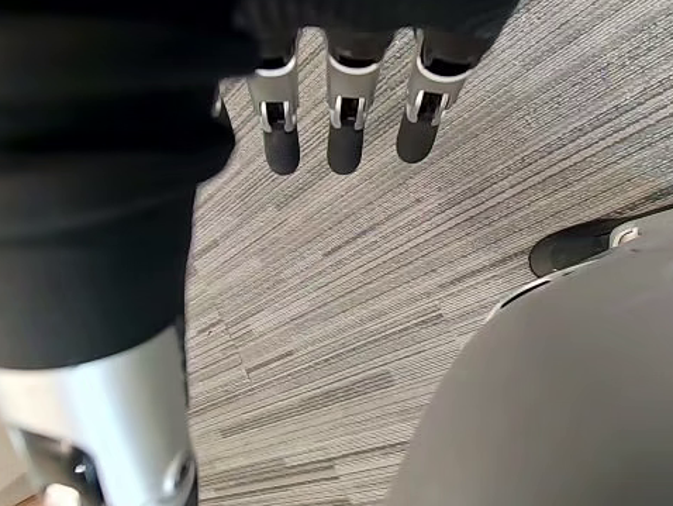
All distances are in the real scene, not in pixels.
Q: How much is the distance from the spot at pixel 586,93 to the spot at pixel 516,221? Reply in plain English.
A: About 16.2cm.
Q: How far is the spot at pixel 109,35 from me, looking through this camera? Reply in plain English.
A: The depth is 4.4cm.
Q: what's the real distance the spot at pixel 316,319 to the spot at pixel 223,492
Reply in plain English.
A: Roughly 49.7cm.
